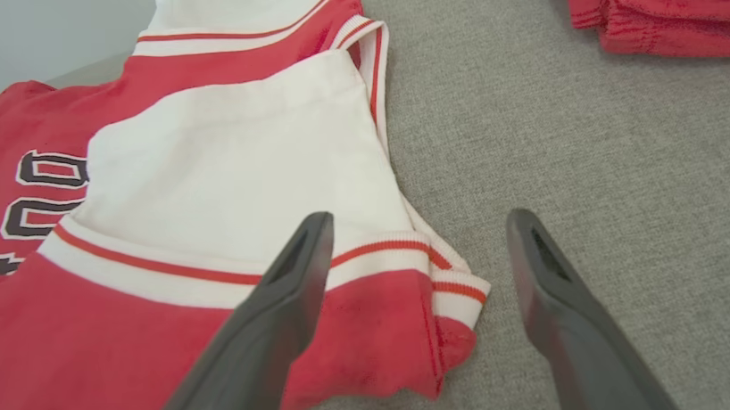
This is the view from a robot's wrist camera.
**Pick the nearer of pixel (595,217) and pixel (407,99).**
pixel (595,217)

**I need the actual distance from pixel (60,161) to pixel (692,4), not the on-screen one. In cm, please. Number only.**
29

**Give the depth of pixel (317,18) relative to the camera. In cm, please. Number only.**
24

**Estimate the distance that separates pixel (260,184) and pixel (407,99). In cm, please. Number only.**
8

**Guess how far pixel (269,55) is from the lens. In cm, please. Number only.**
24

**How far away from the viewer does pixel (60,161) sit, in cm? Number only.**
23

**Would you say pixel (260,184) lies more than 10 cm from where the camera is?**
Yes

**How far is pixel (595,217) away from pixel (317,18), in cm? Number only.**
18

